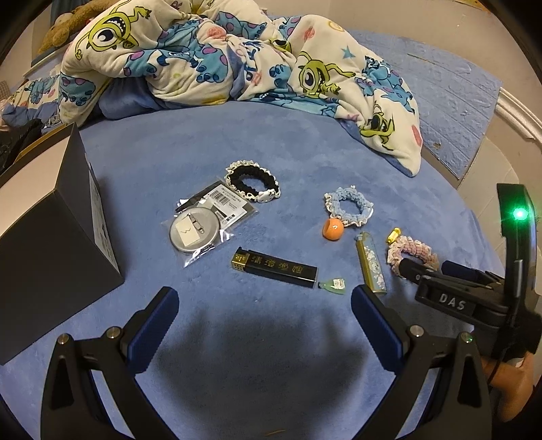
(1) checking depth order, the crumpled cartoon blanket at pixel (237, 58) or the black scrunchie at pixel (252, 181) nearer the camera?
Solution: the black scrunchie
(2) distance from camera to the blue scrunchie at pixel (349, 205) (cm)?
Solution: About 25.9 cm from the camera.
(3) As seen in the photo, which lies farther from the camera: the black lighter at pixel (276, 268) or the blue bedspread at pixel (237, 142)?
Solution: the blue bedspread
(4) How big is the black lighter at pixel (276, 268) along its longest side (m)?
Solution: That's around 0.079 m.
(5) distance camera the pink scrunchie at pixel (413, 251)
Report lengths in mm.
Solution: 210 mm.
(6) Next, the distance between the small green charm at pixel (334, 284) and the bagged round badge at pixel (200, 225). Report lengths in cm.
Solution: Around 14.5 cm, point to point.
